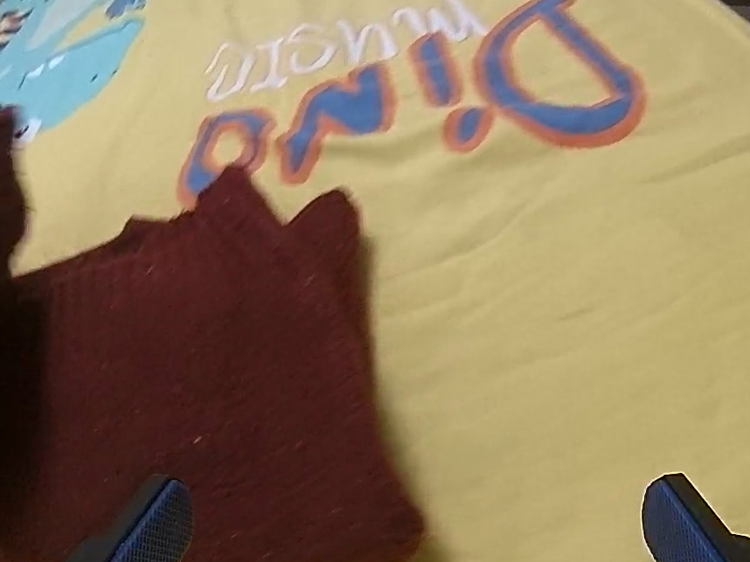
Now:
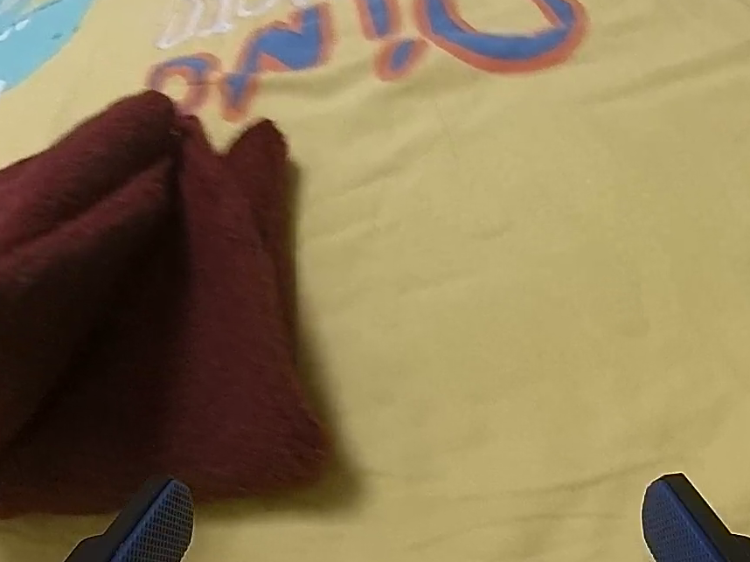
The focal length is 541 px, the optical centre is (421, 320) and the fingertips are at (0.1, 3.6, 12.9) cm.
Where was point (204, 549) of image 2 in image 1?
out of view
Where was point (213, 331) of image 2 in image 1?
[294, 409]
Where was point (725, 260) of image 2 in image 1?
out of view
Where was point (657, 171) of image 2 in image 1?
[722, 250]
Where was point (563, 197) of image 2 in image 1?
[637, 277]
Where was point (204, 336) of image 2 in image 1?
[284, 414]
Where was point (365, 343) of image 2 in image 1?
[452, 425]
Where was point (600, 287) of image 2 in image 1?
[675, 367]
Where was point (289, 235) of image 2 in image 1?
[367, 311]
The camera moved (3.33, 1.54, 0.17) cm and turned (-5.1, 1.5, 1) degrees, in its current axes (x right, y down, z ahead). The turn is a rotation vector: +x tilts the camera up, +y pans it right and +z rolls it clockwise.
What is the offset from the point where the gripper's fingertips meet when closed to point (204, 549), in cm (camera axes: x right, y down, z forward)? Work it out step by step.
In image 1: out of view, so can't triangulate
Estimated depth ≈ 21.4 cm
Right of the camera ≈ -9.8 cm
Down from the camera ≈ 10.3 cm
Offset = (right, down, depth) − fingertips = (-9.8, 10.3, 21.4) − (0.1, 3.6, 12.9) = (-9.9, 6.7, 8.5) cm
If I closed now, would that point be between the fingertips? no
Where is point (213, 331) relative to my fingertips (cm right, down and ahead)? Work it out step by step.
In image 1: (294, 409)
Lens distortion: too large to triangulate
Estimated depth ≈ 24.9 cm
Right of the camera ≈ -10.1 cm
Down from the camera ≈ 0.6 cm
Offset = (right, down, depth) − fingertips = (-10.1, 0.6, 24.9) − (0.1, 3.6, 12.9) = (-10.2, -3.0, 12.0) cm
If I closed now, would that point be between the fingertips? no
